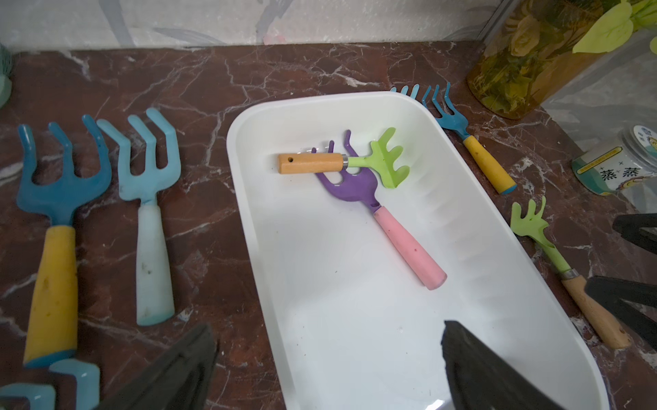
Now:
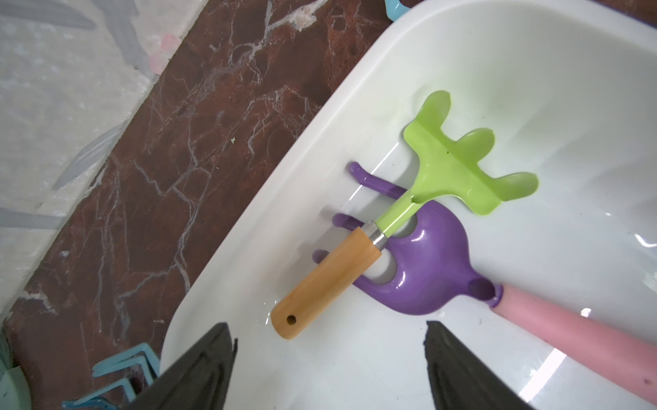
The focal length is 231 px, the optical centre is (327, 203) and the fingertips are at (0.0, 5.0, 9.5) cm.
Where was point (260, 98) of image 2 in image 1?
[315, 90]
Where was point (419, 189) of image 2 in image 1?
[367, 160]
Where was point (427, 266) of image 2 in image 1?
[355, 187]
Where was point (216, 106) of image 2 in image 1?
[291, 76]
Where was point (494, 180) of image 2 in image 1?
[394, 172]
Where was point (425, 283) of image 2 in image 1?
[350, 192]
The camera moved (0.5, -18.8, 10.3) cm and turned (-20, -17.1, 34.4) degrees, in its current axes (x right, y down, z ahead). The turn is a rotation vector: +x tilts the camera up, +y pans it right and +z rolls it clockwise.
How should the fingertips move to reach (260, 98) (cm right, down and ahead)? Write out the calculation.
Match in image 1: (315, 90)
Lens distortion: small
Corrected for the turn = (315, 90) rotated by (20, 17.1, -34.4) degrees = (281, -13)
Shift in y = -13 - 98 = -111 px
Pixels from centre = -13 - 203 = -216 px
Depth = (focal length · move down - pixels from centre · move ahead) / shift = (231 · (-18.8) - (-216) · 10.3) / (-111) = (-4342.8 - (-2224.8)) / (-111) = -2118 / (-111) = 19.1 cm
Right of the camera ≈ -5.5 cm
Down from the camera ≈ -8.1 cm
From the fingertips = (right, down, depth) - fingertips = (-5.5, -8.1, 19.1) - (0.0, 5.0, 9.5) = (-5.5, -13.1, 9.6) cm
Between the fingers? no
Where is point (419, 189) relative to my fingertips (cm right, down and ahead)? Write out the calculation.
Match in image 1: (367, 160)
Lens distortion: small
Corrected for the turn = (367, 160) rotated by (20, 17.1, -34.4) degrees = (384, 19)
Shift in y = 19 - 189 = -170 px
Pixels from centre = 19 - 203 = -184 px
Depth = (focal length · move down - pixels from centre · move ahead) / shift = (231 · (-18.8) - (-184) · 10.3) / (-170) = (-4342.8 - (-1895.2)) / (-170) = -2447.6 / (-170) = 14.4 cm
Right of the camera = (x - centre x) · depth / focal length = (419 - 327) · 14.4 / 231 = 5.7 cm
Down from the camera = (y - centre y) · depth / focal length = (189 - 203) · 14.4 / 231 = -0.9 cm
From the fingertips = (right, down, depth) - fingertips = (5.7, -0.9, 14.4) - (0.0, 5.0, 9.5) = (5.7, -5.9, 4.9) cm
Between the fingers? no
